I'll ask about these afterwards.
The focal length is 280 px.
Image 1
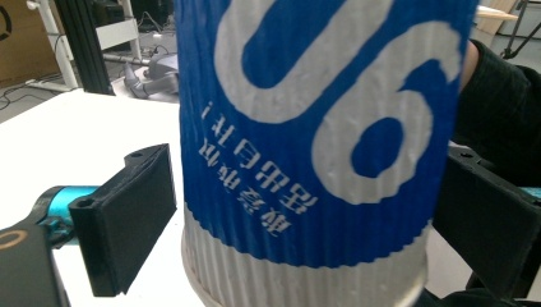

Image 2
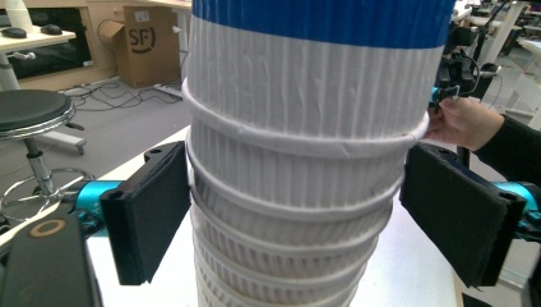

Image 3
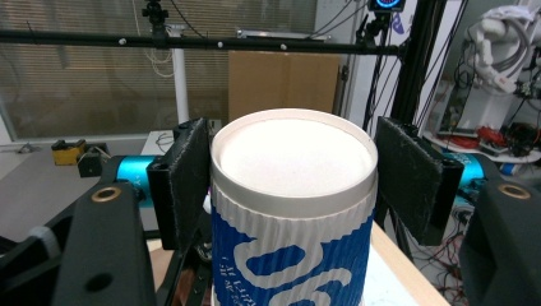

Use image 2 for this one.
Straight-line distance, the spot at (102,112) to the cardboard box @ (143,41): 73.7 centimetres.
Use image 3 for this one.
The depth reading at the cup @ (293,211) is 7.9 centimetres.
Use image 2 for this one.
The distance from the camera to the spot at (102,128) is 183.4 centimetres.
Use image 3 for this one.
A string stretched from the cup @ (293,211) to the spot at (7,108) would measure 285.8 centimetres.
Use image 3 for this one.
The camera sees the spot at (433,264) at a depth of 142.3 centimetres.
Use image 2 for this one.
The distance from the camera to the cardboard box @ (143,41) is 235.0 centimetres.
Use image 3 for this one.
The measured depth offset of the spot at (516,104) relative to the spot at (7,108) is 63.7 centimetres.
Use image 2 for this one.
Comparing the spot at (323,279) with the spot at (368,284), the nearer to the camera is the spot at (323,279).
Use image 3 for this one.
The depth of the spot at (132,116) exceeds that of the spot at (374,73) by 119.7 centimetres.
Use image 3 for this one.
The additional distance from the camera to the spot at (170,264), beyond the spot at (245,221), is 11.0 centimetres.
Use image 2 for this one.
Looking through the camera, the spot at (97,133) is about 177.8 centimetres away.
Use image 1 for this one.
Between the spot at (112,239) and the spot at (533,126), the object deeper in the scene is the spot at (533,126).
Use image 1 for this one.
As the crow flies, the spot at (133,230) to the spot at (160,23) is 431.5 centimetres.
